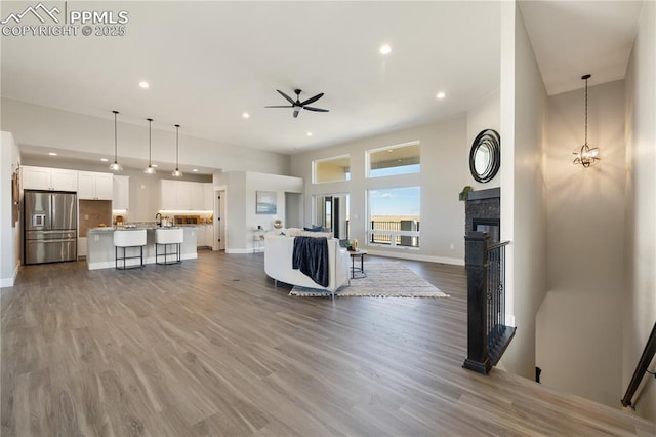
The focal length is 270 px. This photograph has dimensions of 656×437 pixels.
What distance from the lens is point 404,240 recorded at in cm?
786

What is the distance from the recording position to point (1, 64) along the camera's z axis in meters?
4.13

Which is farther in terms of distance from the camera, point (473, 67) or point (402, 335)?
point (473, 67)

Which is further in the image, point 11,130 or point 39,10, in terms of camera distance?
point 11,130

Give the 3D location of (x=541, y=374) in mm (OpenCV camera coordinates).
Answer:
(3777, 2762, 4742)

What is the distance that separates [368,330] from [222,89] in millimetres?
4890

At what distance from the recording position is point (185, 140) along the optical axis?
25.9ft

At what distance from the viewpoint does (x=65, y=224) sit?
6918 mm

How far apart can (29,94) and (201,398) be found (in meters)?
7.01

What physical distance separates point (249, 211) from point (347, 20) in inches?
269

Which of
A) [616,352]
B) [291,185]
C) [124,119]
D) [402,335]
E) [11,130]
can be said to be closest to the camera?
[402,335]

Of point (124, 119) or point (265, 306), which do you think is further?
point (124, 119)

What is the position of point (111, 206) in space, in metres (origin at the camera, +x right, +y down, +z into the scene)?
(-6.48, -0.35, 8.02)

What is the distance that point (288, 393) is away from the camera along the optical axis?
1.83 m

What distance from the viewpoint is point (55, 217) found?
6.77 metres

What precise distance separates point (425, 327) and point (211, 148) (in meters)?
8.11

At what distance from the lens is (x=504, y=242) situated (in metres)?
2.77

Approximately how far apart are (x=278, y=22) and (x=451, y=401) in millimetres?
4152

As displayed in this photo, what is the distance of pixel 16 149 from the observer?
18.2ft

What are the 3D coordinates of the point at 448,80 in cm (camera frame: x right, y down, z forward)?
(215, -246, 478)

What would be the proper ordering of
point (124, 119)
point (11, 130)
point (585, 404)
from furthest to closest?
1. point (124, 119)
2. point (11, 130)
3. point (585, 404)

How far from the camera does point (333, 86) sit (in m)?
4.98

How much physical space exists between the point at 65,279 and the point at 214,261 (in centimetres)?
295
